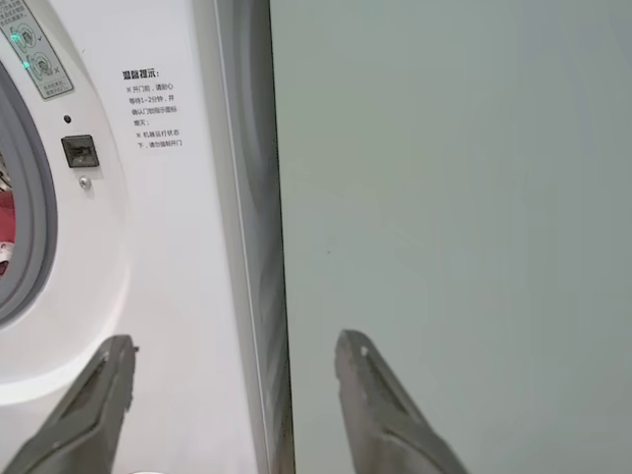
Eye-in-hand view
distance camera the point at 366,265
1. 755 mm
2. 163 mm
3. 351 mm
3
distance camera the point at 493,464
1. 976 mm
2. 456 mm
2
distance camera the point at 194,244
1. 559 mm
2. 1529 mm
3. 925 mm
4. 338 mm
4
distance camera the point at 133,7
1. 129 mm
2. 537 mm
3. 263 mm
3
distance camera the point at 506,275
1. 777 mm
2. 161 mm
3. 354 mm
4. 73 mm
3
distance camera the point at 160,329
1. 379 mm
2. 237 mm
1
